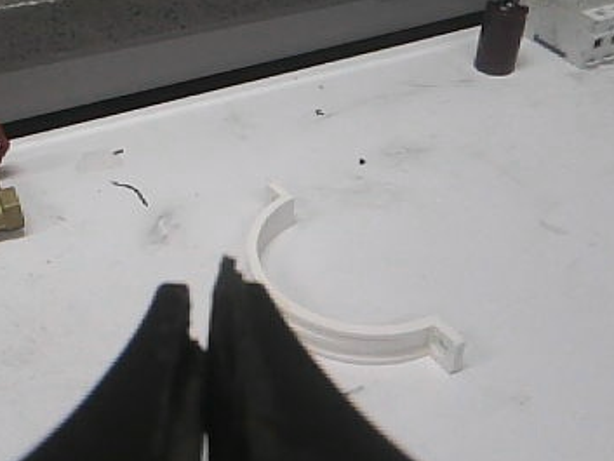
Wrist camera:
The distance from the camera to the spot at column 18, row 327 comes out to 43 centimeters.
The depth of the spot at column 82, row 327 is 43 centimeters.
Of the spot at column 569, row 86 and the spot at column 399, row 442, the more remote from the camera is the spot at column 569, row 86.
The distance between the lens and the spot at column 174, row 449 is 8 centimeters.
In terms of distance to the camera, between the spot at column 30, row 89 and the spot at column 494, row 28 the larger belongs to the spot at column 494, row 28.
The segment joining the spot at column 82, row 327 and the spot at column 494, row 28 has a length of 39 centimeters.
